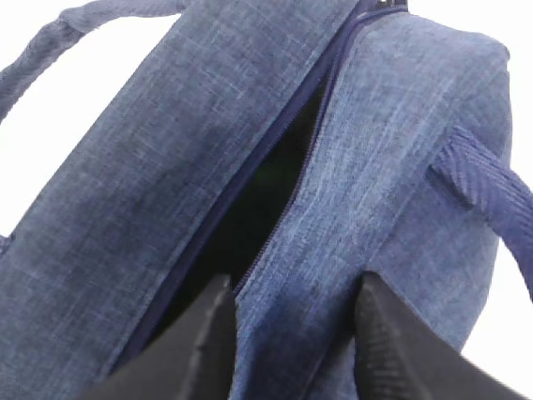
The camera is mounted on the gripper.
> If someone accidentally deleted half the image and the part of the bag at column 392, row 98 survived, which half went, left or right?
left
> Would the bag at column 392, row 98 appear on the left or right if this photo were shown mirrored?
left
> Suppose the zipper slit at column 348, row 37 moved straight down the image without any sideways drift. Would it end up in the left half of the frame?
no
